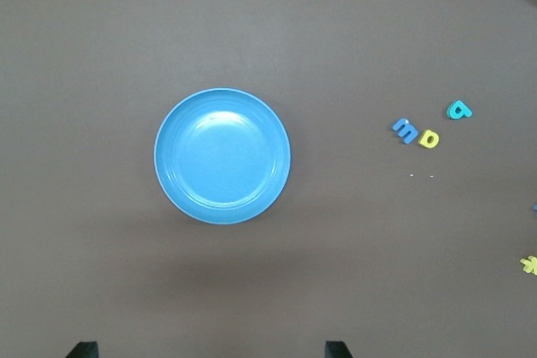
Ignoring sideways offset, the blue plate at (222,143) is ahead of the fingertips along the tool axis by 42.0 cm.
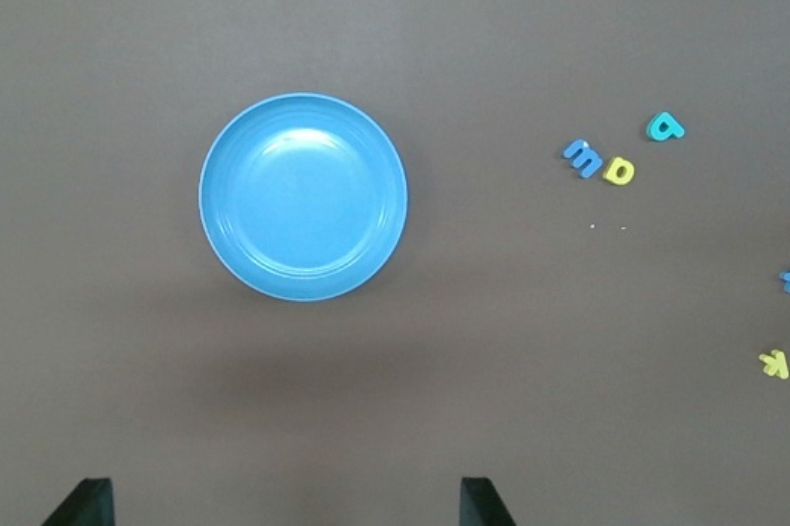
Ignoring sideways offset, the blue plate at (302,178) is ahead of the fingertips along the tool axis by 42.1 cm.
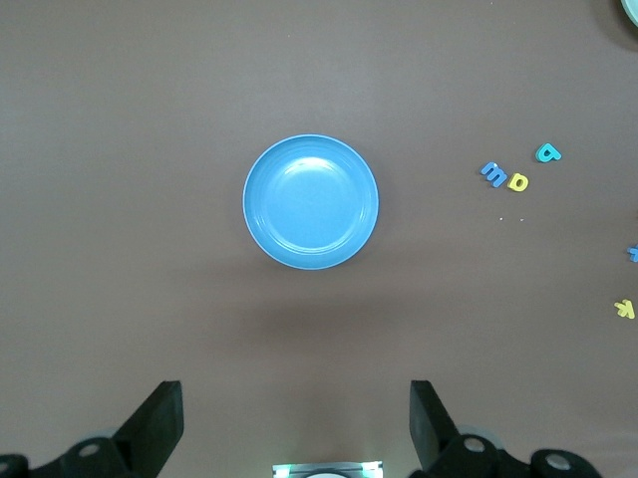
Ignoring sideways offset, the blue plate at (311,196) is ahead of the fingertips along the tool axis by 42.7 cm.
